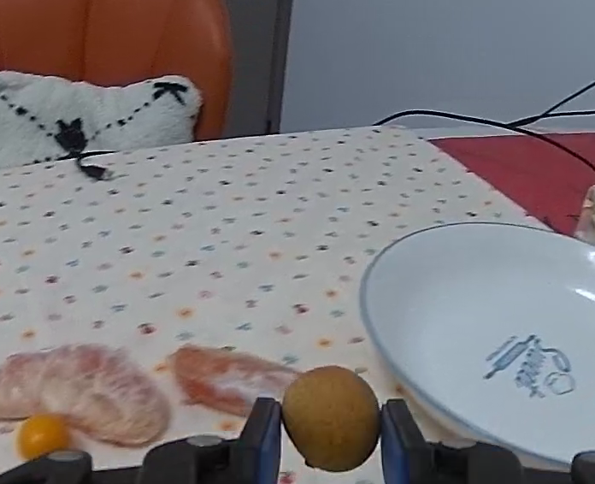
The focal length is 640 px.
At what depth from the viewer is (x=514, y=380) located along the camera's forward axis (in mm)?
314

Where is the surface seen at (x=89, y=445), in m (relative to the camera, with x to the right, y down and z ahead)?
(-0.092, 0.088, 0.260)

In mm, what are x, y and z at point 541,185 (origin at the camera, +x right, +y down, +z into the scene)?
(228, -54, 568)

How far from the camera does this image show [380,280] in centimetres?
33.4

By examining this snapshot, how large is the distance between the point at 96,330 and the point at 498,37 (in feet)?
3.384

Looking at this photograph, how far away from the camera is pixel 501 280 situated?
14.90 inches

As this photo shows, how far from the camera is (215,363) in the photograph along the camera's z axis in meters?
0.287

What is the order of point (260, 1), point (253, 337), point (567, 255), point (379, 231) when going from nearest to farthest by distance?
1. point (253, 337)
2. point (567, 255)
3. point (379, 231)
4. point (260, 1)

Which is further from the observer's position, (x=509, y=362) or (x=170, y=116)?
(x=170, y=116)

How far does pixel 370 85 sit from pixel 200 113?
76.9 centimetres

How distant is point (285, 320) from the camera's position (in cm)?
35.4

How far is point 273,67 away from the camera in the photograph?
1895 mm

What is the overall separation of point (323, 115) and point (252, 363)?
152.1cm

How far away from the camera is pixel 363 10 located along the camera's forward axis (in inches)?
58.84

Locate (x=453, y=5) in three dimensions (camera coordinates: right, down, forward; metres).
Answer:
(0.314, -0.488, 1.220)

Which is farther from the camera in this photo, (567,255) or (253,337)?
(567,255)

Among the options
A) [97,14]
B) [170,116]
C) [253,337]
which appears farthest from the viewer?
[97,14]

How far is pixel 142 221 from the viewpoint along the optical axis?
1.438 feet

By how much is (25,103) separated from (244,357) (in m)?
0.643

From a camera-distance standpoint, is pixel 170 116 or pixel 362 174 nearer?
pixel 362 174

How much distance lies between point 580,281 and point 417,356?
13.5 centimetres

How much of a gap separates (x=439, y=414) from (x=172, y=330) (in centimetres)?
15.5

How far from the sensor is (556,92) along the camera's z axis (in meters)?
1.028
